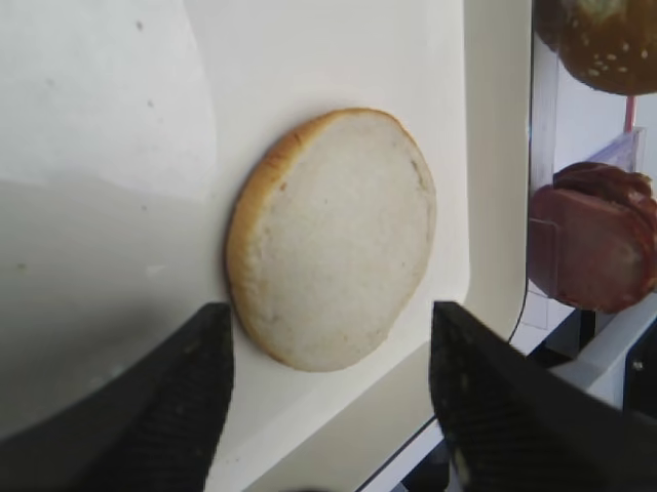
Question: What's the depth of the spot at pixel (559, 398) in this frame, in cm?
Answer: I'd say 7.5 centimeters.

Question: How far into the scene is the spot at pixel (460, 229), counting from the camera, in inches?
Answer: Depth: 9.2 inches.

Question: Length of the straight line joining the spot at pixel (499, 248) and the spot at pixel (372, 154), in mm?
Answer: approx 102 millimeters

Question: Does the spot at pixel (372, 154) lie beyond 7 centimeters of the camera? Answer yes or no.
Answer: Yes.

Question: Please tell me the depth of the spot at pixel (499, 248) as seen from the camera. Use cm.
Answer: Depth: 23.4 centimeters.

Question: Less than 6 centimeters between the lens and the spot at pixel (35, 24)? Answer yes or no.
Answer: No.

